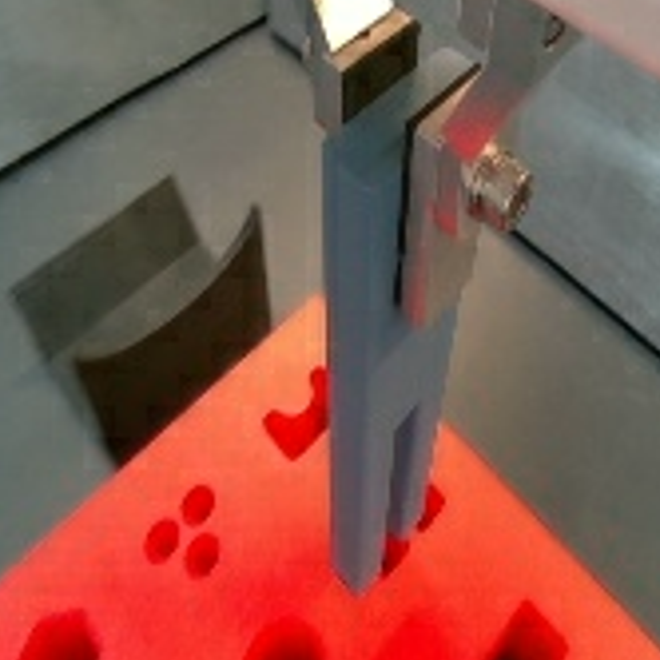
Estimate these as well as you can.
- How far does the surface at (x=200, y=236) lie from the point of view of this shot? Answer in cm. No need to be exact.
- 46 cm
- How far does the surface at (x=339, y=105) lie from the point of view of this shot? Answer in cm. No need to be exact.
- 12 cm
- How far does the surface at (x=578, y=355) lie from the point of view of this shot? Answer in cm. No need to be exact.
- 40 cm
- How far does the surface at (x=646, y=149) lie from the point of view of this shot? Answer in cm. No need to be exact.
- 41 cm
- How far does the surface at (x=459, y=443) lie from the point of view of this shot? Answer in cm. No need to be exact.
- 31 cm
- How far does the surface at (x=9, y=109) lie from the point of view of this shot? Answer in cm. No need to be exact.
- 50 cm
